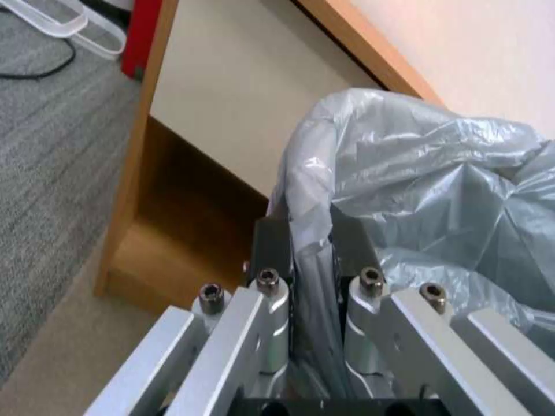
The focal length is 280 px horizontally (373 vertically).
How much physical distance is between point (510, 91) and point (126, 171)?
744 millimetres

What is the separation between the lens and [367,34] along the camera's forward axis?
0.845ft

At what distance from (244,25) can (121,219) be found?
259 mm

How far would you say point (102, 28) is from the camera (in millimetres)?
803

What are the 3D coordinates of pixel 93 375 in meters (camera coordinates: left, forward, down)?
(0.251, 0.382, 0.172)

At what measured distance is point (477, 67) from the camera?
0.579m

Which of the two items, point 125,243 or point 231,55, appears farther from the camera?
point 125,243

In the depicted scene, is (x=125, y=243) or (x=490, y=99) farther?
(x=490, y=99)

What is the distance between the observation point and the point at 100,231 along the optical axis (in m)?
0.497

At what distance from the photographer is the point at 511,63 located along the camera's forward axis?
1.877ft

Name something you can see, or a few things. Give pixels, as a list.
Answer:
- film [404, 174]

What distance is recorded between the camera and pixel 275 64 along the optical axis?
25.4 centimetres

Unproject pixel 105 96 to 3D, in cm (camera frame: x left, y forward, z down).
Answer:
(41.6, 68.0, -20.1)

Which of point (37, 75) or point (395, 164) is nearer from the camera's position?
point (395, 164)

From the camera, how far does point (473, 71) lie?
0.583m

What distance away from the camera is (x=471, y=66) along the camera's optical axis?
22.77 inches

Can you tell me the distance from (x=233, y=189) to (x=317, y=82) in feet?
1.393

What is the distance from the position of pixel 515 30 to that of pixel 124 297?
0.802 meters
